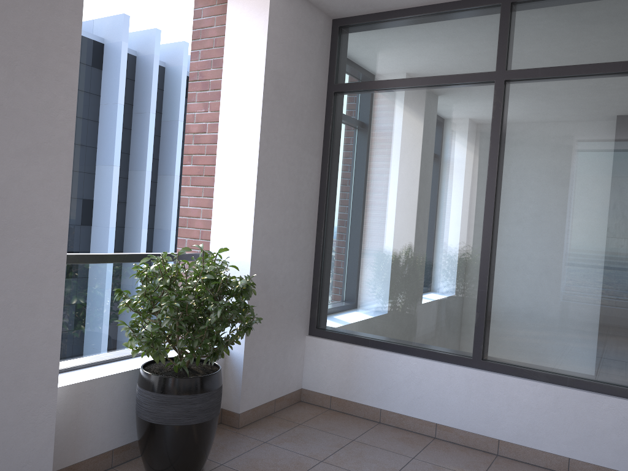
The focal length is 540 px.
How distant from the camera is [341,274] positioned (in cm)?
405

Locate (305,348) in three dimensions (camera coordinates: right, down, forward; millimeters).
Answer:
(-67, 858, 4122)

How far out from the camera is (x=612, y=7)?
317 cm

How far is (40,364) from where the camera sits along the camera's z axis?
2.29m

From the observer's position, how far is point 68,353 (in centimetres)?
279

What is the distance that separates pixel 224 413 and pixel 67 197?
1.86 metres

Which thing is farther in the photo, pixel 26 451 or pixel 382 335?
pixel 382 335

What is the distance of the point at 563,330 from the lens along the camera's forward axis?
10.7 feet

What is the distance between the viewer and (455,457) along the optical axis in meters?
3.30

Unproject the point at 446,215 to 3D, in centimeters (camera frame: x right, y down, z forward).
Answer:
(89, -13, 365)

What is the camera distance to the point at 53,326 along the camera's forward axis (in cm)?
232

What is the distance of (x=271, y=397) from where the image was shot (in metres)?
3.78

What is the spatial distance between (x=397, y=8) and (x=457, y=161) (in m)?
1.18

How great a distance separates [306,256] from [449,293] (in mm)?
1069

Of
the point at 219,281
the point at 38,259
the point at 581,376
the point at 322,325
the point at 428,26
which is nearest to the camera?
the point at 38,259

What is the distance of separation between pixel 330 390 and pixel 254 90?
2190mm

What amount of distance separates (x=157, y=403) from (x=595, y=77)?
3.03m

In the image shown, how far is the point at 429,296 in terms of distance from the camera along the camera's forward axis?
3.69 m

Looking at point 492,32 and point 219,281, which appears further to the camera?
point 492,32

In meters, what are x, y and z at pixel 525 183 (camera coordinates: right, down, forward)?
(1.32, -0.33, 3.39)

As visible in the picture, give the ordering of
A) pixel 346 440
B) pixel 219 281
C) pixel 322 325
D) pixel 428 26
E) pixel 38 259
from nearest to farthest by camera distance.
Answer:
pixel 38 259
pixel 219 281
pixel 346 440
pixel 428 26
pixel 322 325

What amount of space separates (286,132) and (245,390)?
1.73 metres

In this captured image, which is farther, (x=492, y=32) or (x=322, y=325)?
(x=322, y=325)
